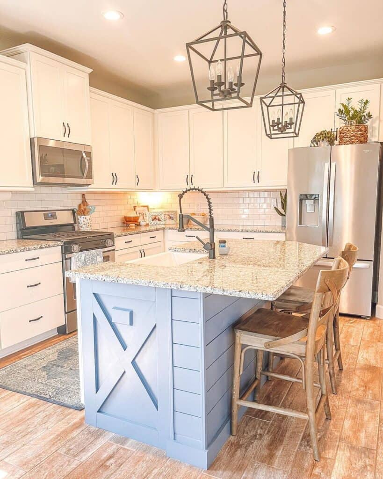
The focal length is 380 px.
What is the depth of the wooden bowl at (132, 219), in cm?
519.1
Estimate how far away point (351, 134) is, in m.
3.918
